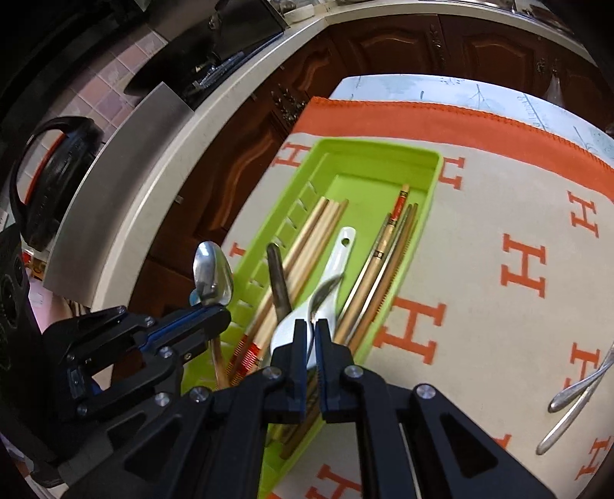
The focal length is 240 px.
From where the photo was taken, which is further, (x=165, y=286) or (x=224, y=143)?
(x=224, y=143)

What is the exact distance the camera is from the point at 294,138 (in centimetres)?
27.9

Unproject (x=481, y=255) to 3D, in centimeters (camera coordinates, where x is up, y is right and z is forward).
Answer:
(0.7, 13.4, 14.6)

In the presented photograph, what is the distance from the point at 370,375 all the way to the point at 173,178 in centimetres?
31.1

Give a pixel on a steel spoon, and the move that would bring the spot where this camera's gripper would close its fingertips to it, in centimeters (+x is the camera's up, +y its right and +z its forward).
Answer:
(213, 275), offset (3.0, -6.0, 0.9)

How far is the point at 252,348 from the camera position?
0.625ft

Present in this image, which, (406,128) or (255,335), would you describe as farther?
(406,128)

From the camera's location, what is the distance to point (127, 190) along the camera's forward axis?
25.3 cm

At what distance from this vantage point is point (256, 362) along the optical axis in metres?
0.18

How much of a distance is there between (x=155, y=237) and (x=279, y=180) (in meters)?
0.18

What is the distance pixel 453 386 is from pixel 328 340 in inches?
4.20

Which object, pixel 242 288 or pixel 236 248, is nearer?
pixel 242 288

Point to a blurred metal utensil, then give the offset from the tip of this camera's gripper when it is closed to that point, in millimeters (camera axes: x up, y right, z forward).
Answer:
(324,293), offset (14, 12, 47)

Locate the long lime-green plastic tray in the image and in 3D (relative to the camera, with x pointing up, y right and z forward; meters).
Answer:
(433,180), at (0.057, 0.086, 0.137)

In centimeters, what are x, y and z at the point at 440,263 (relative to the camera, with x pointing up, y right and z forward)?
(0.0, 10.1, 16.0)

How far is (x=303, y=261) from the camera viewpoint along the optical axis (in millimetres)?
204

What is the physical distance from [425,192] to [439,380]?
0.15 m

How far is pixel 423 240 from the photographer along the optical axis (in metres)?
0.17

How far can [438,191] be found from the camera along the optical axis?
18.1 cm

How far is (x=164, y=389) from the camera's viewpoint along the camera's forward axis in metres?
0.09
